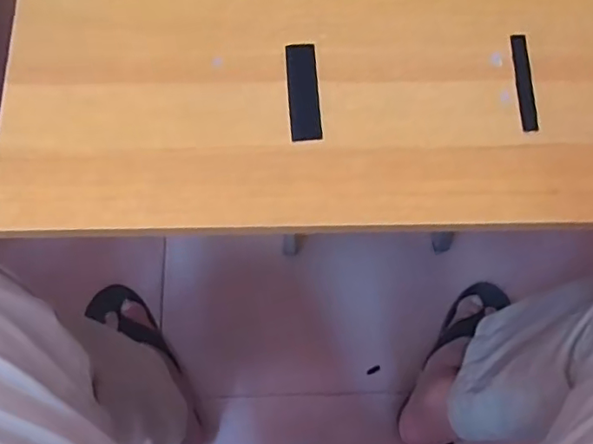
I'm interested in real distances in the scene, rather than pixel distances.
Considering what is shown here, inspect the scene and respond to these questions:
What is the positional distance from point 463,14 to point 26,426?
373 millimetres

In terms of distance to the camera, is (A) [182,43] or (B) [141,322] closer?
(A) [182,43]

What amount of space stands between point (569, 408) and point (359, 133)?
0.859 feet

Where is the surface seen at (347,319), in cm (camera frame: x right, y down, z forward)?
(7.4, 14.1, 82.5)

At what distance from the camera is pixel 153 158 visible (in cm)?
35.2

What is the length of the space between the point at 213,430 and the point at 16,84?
0.545 metres

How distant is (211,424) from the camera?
760 mm

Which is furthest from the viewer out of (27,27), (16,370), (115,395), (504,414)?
(504,414)

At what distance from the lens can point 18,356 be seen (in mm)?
335

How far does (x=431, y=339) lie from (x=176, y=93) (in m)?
0.595

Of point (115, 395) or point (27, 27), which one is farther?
point (115, 395)

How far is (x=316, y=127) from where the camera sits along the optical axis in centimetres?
35.7

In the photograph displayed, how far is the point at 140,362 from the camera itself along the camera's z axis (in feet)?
1.924

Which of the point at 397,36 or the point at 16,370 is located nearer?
the point at 16,370

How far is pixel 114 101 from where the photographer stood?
0.361m

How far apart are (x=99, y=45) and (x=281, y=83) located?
12.2cm

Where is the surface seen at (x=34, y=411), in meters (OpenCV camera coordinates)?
(-0.150, 0.108, 0.325)

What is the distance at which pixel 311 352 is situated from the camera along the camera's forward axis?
817 mm

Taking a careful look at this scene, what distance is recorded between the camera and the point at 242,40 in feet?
1.238

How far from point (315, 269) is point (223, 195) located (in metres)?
0.500

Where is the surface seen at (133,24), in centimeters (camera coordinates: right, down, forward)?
(-10.8, -13.1, 37.7)

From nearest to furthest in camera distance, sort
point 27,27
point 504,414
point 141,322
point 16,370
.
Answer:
point 16,370 → point 27,27 → point 504,414 → point 141,322

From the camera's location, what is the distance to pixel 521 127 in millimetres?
359
